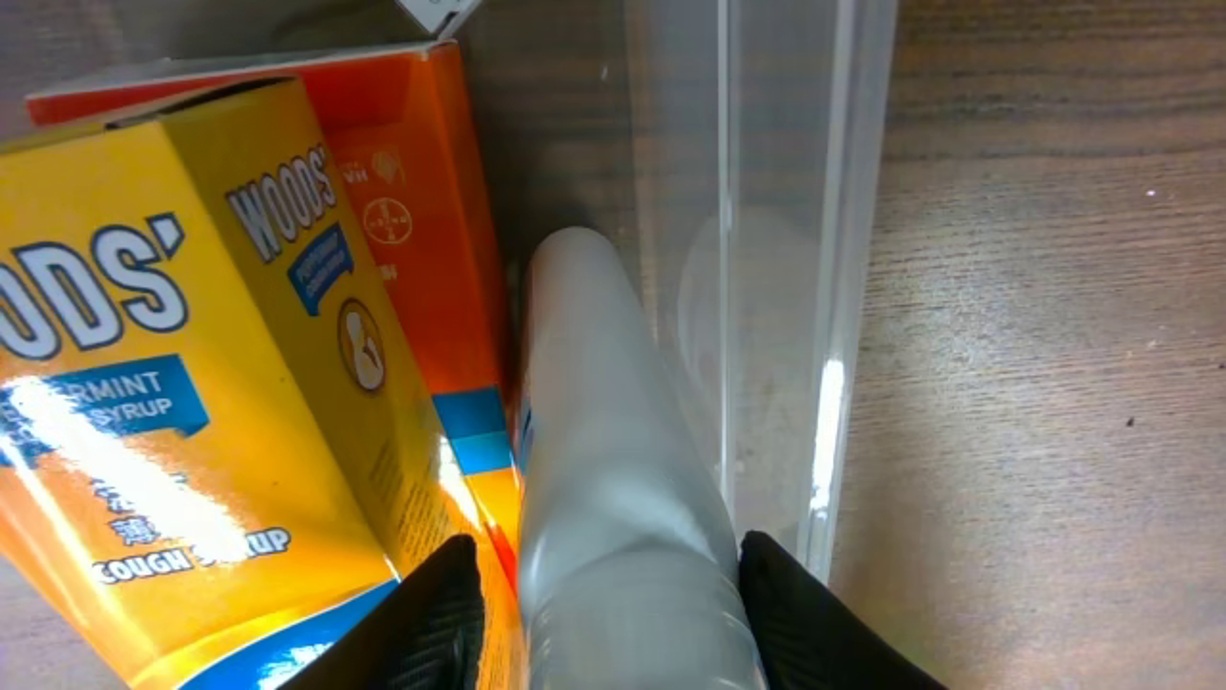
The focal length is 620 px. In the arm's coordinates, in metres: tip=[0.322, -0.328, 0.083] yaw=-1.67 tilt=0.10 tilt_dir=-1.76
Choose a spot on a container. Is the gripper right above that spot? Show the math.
Container: pixel (679, 114)
Where the gripper would land: (578, 321)
Gap right in the image ≈ 0.026 m
Gap up in the image ≈ 0.056 m
Image right, in the arm's axes = (cos(yaw), sin(yaw)) = (cos(-1.67), sin(-1.67)) = (-0.099, -0.995)
Image up, in the arm's axes = (-sin(yaw), cos(yaw)) = (0.995, -0.099)
Move = gap right × image right + gap up × image up = 0.026 × (-0.099, -0.995) + 0.056 × (0.995, -0.099) = (0.053, -0.031) m
Target = tip + move = (0.322, -0.328) + (0.053, -0.031) = (0.375, -0.359) m
Distance to move = √(0.053² + (-0.031)²) = 0.061 m
Lined up (within 0.02 m)? 0.061 ≥ 0.02, so no
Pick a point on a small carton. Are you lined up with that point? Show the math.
Small carton: pixel (232, 485)
Where the gripper would land: (578, 321)
Gap right in the image ≈ -0.054 m
Gap up in the image ≈ 0.014 m, ignoring height (the point only appears below the landing spot because of the viewpoint)
Image right, in the arm's axes = (cos(yaw), sin(yaw)) = (cos(-1.67), sin(-1.67)) = (-0.099, -0.995)
Image up, in the arm's axes = (-sin(yaw), cos(yaw)) = (0.995, -0.099)
Move = gap right × image right + gap up × image up = -0.054 × (-0.099, -0.995) + 0.014 × (0.995, -0.099) = (0.019, 0.052) m
Target = tip + move = (0.322, -0.328) + (0.019, 0.052) = (0.341, -0.276) m
Distance to move = √(0.019² + 0.052²) = 0.055 m
Lined up (within 0.02 m)? 0.055 ≥ 0.02, so no
